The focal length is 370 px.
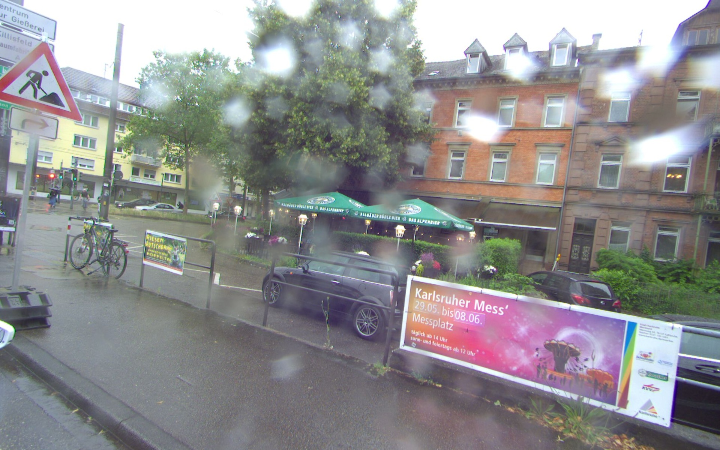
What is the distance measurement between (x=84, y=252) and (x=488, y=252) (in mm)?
10700

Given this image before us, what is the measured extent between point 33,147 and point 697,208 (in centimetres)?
2747

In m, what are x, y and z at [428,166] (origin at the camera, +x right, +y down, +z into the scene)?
(4.77, -4.68, 26.38)

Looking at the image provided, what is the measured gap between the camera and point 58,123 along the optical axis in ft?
13.6

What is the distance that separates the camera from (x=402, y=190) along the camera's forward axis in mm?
27256

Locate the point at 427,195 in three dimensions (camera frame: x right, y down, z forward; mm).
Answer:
(4667, -2706, 26302)

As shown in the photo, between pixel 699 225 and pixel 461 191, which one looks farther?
pixel 461 191

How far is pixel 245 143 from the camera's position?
74.8 ft

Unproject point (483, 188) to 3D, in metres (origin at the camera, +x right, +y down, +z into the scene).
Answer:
(8.07, -2.95, 24.50)

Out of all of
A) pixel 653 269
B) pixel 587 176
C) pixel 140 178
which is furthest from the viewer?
pixel 140 178

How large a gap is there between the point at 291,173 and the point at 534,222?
1362cm

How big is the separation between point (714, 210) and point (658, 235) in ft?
8.82

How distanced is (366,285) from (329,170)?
14848mm

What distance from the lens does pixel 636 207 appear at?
797 inches

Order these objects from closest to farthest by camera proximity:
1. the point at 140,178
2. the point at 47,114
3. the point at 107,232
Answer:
the point at 47,114
the point at 107,232
the point at 140,178

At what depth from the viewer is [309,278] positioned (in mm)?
7401

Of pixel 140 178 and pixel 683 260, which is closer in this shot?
pixel 683 260

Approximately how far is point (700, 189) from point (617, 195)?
355cm

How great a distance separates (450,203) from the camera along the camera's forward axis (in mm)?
24854

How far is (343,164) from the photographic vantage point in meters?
18.7

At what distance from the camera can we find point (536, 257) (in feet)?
77.3

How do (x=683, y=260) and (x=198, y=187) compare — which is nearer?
(x=683, y=260)

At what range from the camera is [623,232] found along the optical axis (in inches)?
840
